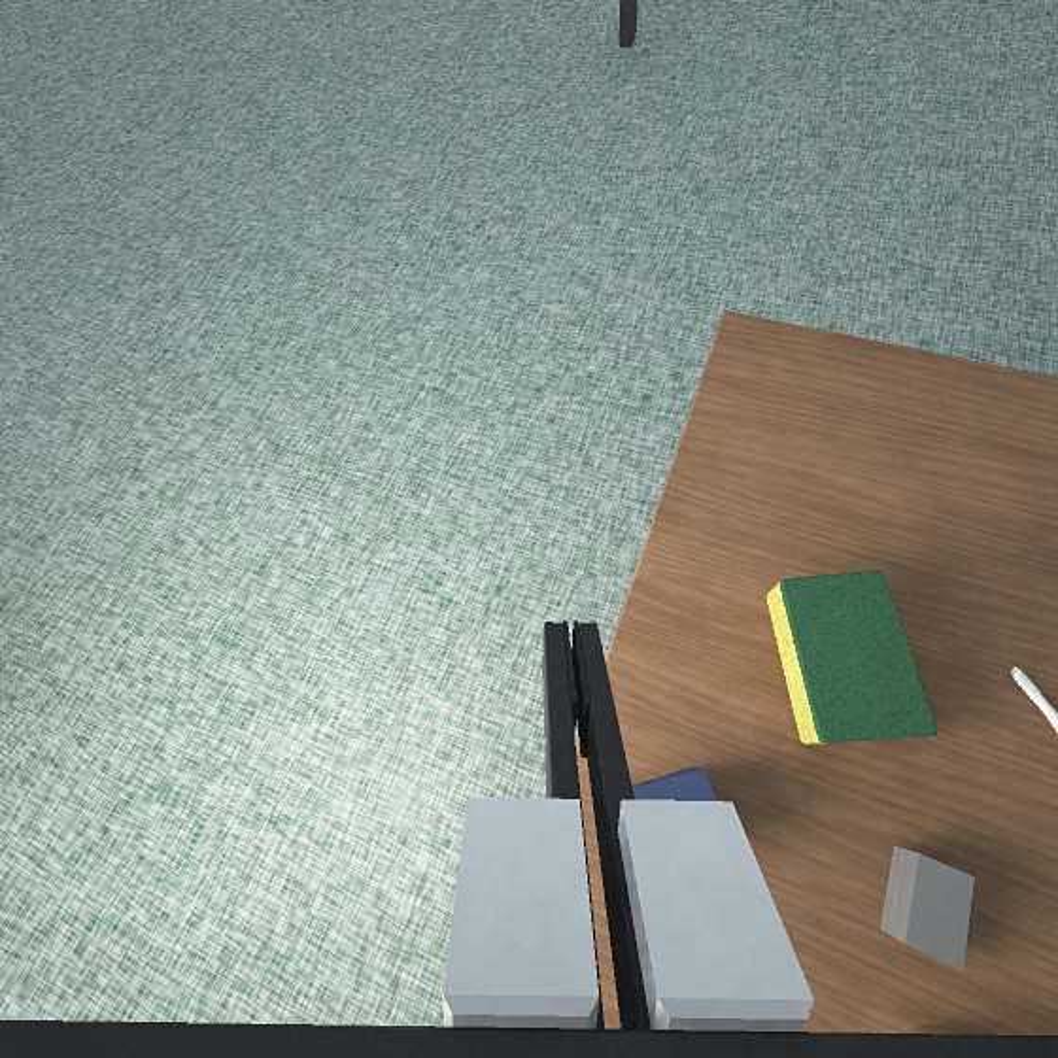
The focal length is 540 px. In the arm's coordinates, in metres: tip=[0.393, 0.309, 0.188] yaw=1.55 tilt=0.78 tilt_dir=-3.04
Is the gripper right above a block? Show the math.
Block: at (928, 905)
Where the gripper would land if it went straight down: (588, 720)
Gap right in the picture ≈ 0.186 m
Gap up in the picture ≈ -0.097 m
Picture right, in the arm's axes = (cos(yaw), sin(yaw)) = (cos(1.55), sin(1.55)) = (0.021, 1.000)
Picture up, in the arm's axes = (-sin(yaw), cos(yaw)) = (-1.000, 0.021)
Move = gap right × picture right + gap up × picture up = 0.186 × (0.021, 1.000) + (-0.097) × (-1.000, 0.021) = (0.101, 0.184) m
Goal = tip + move = (0.393, 0.309) + (0.101, 0.184) = (0.494, 0.493) m
Distance to move = √(0.101² + 0.184²) = 0.210 m
Lined up (within 0.02 m)? 0.210 ≥ 0.02, so no
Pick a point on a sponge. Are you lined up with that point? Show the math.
Sponge: at (847, 660)
Where the gripper would land if it went straight down: (588, 720)
Gap right in the picture ≈ 0.167 m
Gap up in the picture ≈ 0.035 m
Picture right, in the arm's axes = (cos(yaw), sin(yaw)) = (cos(1.55), sin(1.55)) = (0.021, 1.000)
Picture up, in the arm's axes = (-sin(yaw), cos(yaw)) = (-1.000, 0.021)
Move = gap right × picture right + gap up × picture up = 0.167 × (0.021, 1.000) + 0.035 × (-1.000, 0.021) = (-0.031, 0.168) m
Goal = tip + move = (0.393, 0.309) + (-0.031, 0.168) = (0.362, 0.477) m
Distance to move = √((-0.031)² + 0.168²) = 0.171 m
Lined up (within 0.02 m)? 0.171 ≥ 0.02, so no
